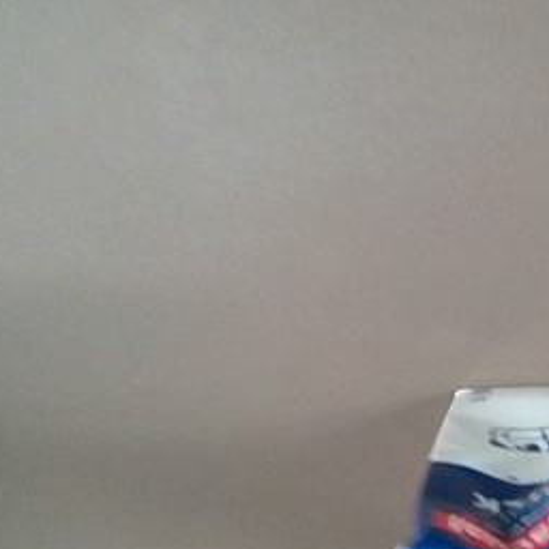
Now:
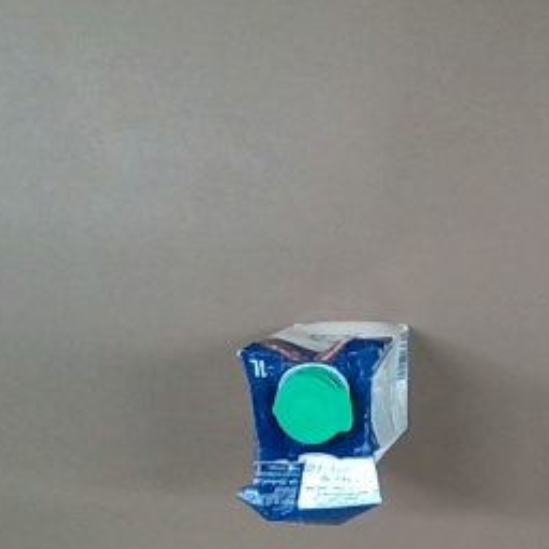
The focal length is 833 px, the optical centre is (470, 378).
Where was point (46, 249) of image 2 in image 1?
[138, 297]
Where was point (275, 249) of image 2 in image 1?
[433, 289]
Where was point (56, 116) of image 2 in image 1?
[141, 120]
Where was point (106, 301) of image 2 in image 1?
[216, 361]
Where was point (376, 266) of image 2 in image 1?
out of view
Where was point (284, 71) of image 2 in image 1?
[439, 38]
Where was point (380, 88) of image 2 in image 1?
out of view
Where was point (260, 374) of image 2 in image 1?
out of view
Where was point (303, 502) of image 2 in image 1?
out of view
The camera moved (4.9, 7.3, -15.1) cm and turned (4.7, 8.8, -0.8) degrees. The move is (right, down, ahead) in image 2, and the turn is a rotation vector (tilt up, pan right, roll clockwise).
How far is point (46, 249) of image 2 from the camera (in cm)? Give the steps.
Match in image 1: (138, 297)
Lens distortion: small
With the camera's turn undone = (138, 297) rotated by (-4.7, -8.8, 0.8) degrees = (-18, 356)
Parallax in y = 356 - 249 = 107 px
Pixels from centre = 356 - 378 = -22 px
Depth = (focal length * move down - pixels from centre * move ahead) / parallax = (833 * 7.3 - (-22) * (-15.1)) / 107 = (6080.9 - 332.2) / 107 = 5748.7 / 107 = 53.7 cm
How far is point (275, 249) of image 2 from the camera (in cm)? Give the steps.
Match in image 1: (433, 289)
Lens distortion: small
With the camera's turn undone = (433, 289) rotated by (-4.7, -8.8, 0.8) degrees = (304, 355)
Parallax in y = 355 - 249 = 106 px
Pixels from centre = 355 - 378 = -23 px
Depth = (focal length * move down - pixels from centre * move ahead) / parallax = (833 * 7.3 - (-23) * (-15.1)) / 106 = (6080.9 - 347.3) / 106 = 5733.6 / 106 = 54.1 cm
